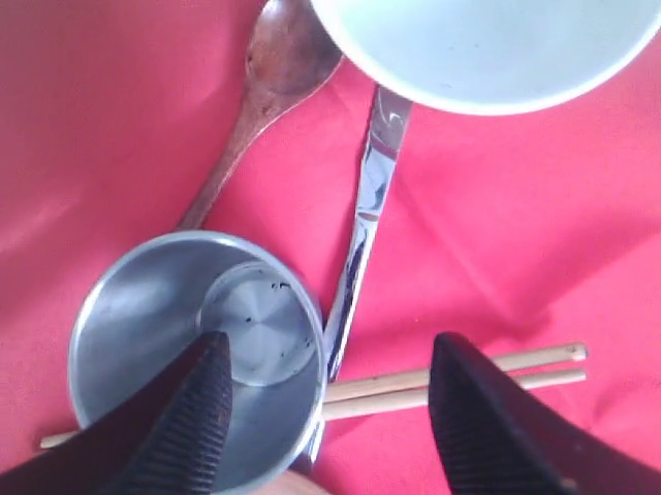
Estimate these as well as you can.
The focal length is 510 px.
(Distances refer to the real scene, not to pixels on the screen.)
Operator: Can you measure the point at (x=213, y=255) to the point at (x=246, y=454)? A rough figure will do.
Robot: 8 cm
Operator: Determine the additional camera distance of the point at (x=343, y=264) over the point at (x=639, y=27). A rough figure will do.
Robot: 5 cm
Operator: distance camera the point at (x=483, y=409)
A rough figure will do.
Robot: 9 cm
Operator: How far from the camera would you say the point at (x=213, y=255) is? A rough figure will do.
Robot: 20 cm
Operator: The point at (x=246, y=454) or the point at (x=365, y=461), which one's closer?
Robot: the point at (x=246, y=454)
